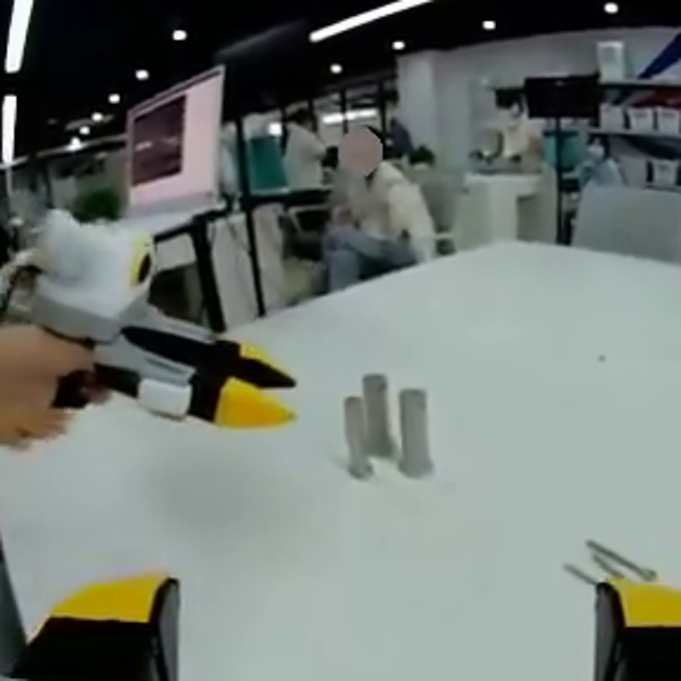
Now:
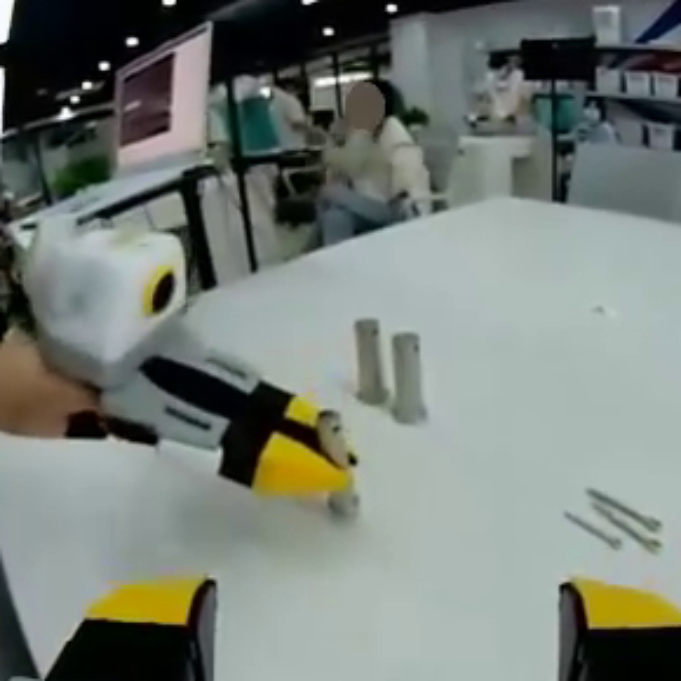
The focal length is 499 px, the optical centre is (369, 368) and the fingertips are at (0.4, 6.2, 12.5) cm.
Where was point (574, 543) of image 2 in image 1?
[573, 593]
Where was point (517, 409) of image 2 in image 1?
[520, 461]
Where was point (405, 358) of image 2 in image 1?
[411, 413]
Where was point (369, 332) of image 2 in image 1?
[377, 387]
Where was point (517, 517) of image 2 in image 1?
[518, 569]
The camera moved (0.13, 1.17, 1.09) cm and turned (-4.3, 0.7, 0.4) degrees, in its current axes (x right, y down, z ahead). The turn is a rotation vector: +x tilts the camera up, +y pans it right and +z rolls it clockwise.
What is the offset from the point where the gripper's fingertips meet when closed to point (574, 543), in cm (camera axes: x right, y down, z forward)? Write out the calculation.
Match in image 1: (573, 593)
Lens distortion: too large to triangulate
Depth by eye ≈ 24.4 cm
Right of the camera ≈ 11.2 cm
Down from the camera ≈ 9.5 cm
From the fingertips = (right, down, depth) - fingertips = (11.2, 9.5, 24.4) - (0.4, 6.2, 12.5) = (10.8, 3.3, 11.9) cm
Would closing now pinch that exact spot? no
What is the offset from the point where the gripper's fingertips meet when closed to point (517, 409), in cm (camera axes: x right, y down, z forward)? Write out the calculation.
Match in image 1: (520, 461)
Lens distortion: too large to triangulate
Depth by eye ≈ 36.2 cm
Right of the camera ≈ 11.1 cm
Down from the camera ≈ 3.1 cm
From the fingertips = (right, down, depth) - fingertips = (11.1, 3.1, 36.2) - (0.4, 6.2, 12.5) = (10.7, -3.1, 23.7) cm
Would closing now pinch that exact spot? no
